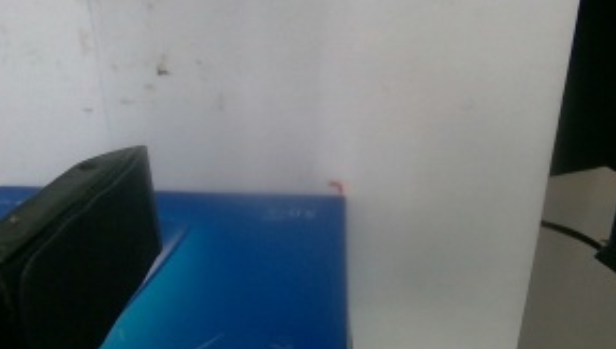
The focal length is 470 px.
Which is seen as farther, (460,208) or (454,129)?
(460,208)

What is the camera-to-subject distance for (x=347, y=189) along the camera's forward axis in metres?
0.32

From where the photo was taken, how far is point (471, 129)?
300 mm

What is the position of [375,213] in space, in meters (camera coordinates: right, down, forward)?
(0.048, 0.027, 0.327)

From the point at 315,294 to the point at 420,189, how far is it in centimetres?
12.8

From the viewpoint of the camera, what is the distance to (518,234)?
1.075ft

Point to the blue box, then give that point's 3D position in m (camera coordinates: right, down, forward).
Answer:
[247, 298], at (-0.028, 0.058, 0.222)

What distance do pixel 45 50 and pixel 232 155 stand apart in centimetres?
13.2

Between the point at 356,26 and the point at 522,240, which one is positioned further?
the point at 522,240

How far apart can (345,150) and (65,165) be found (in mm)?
191

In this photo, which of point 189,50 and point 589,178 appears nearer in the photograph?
point 189,50

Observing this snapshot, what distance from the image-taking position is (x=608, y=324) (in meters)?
1.15

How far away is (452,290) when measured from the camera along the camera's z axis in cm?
34.9

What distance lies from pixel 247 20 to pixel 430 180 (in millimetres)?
160

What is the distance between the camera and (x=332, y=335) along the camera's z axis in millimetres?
200

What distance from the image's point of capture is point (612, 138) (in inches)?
16.29

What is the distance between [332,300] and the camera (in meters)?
0.22

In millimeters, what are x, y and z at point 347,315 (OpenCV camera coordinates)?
(18, 64, 213)
